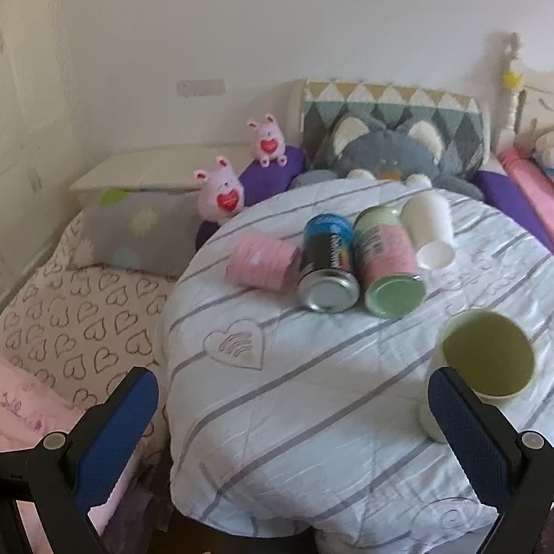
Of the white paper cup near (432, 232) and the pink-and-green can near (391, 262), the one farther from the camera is the white paper cup.
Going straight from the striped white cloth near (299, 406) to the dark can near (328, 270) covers 13.3cm.
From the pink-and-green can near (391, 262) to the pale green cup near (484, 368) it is 14.4cm.
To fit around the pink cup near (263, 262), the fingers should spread 7.2cm.
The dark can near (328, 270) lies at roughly 32.9cm from the camera.
